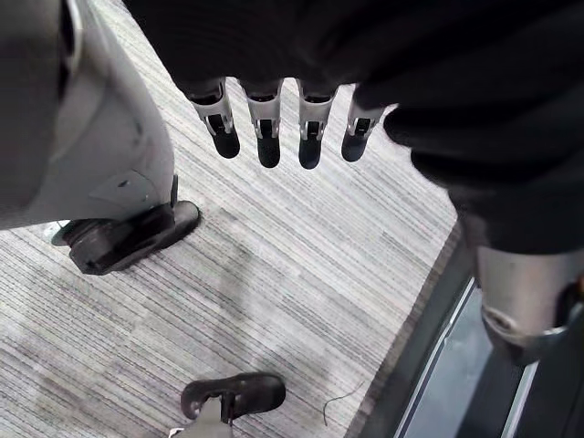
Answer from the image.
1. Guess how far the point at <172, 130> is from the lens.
0.551 metres
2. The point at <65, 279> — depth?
0.485 metres
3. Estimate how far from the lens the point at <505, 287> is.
0.085 metres
